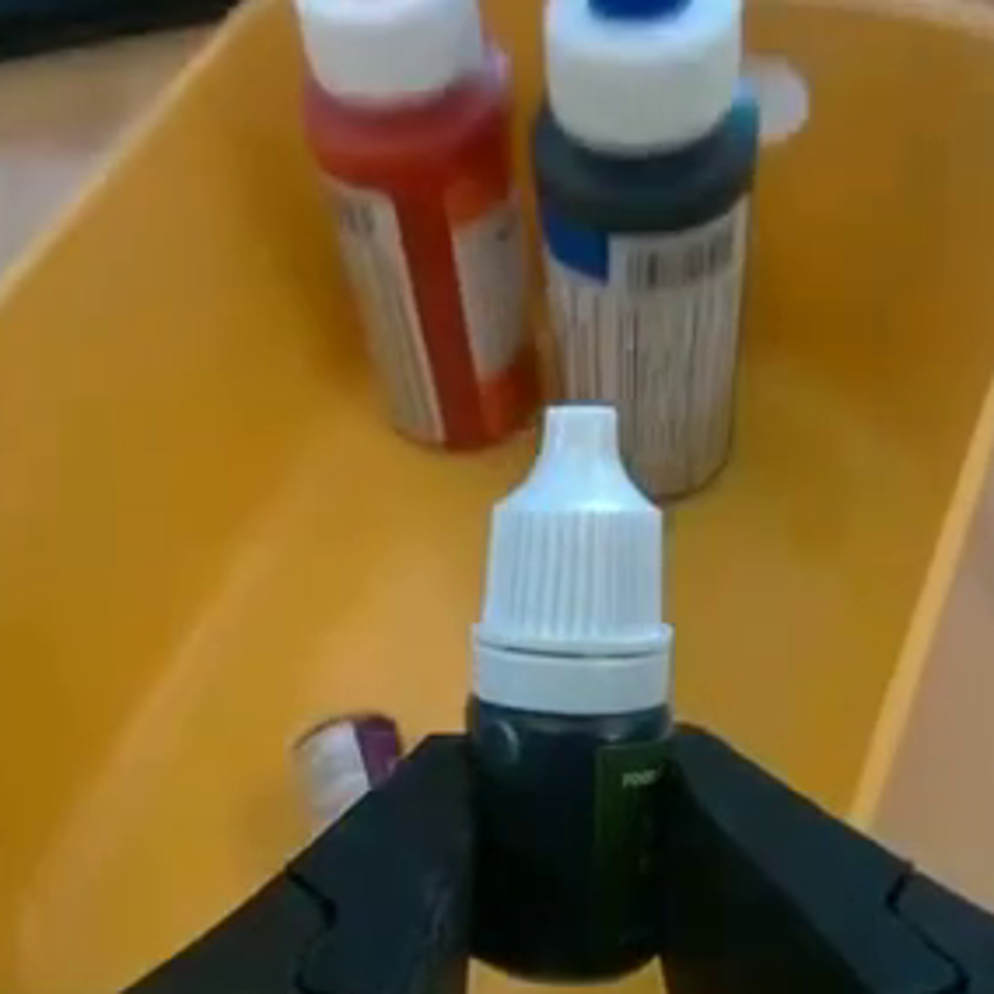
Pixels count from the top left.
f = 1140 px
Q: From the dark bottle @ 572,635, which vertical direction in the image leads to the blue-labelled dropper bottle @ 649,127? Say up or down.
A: up
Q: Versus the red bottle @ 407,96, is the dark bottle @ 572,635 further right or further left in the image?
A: right
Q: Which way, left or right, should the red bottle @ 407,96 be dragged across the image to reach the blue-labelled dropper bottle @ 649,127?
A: right
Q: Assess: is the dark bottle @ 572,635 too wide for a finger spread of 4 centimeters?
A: no
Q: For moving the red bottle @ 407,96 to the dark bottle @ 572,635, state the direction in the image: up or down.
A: down
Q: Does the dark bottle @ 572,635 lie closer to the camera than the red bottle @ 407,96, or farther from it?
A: closer
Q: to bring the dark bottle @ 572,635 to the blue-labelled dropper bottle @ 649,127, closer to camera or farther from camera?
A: farther
